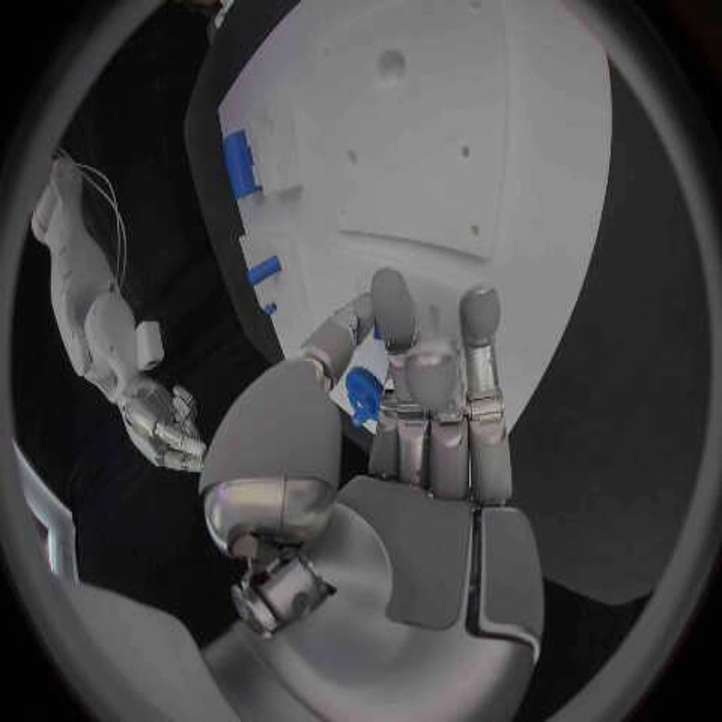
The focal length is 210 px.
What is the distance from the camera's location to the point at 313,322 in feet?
0.76
